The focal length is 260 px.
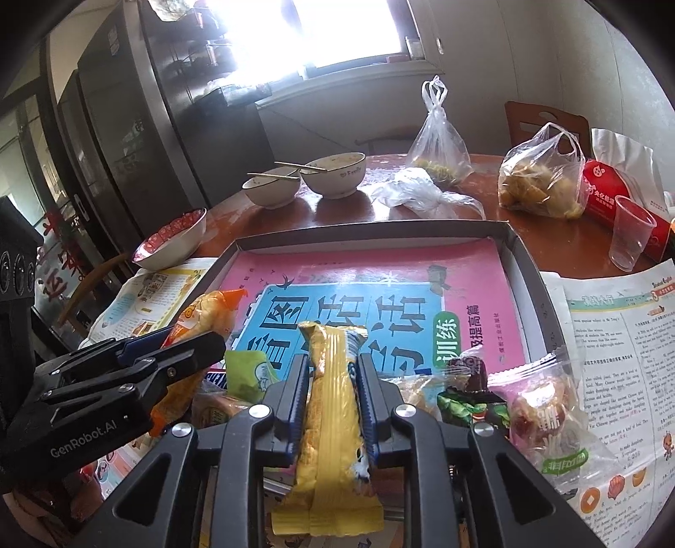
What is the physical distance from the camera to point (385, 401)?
0.282 feet

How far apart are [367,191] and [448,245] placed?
234mm

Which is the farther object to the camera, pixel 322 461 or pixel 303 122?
pixel 303 122

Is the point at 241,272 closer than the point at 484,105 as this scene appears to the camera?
Yes

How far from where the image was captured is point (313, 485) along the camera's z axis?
0.070 meters

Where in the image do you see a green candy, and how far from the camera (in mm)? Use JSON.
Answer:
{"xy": [460, 407], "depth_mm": 93}

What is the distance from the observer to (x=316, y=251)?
0.904 feet

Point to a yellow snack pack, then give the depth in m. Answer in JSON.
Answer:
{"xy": [333, 422], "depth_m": 0.088}

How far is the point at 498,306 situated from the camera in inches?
6.60

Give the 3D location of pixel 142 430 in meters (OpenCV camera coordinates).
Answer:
(-0.068, 0.048, 0.064)

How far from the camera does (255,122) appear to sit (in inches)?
40.33

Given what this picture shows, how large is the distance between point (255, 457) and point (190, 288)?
1.030 feet

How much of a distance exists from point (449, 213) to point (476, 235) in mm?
51

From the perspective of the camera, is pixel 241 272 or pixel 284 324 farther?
pixel 241 272

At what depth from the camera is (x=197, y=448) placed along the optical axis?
62 millimetres

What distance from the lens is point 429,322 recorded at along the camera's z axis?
0.179m

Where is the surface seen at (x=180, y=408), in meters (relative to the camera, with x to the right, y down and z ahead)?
(-0.091, 0.067, 0.123)

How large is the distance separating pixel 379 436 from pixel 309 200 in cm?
43.0

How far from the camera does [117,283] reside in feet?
4.389

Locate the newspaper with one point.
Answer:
[611, 337]
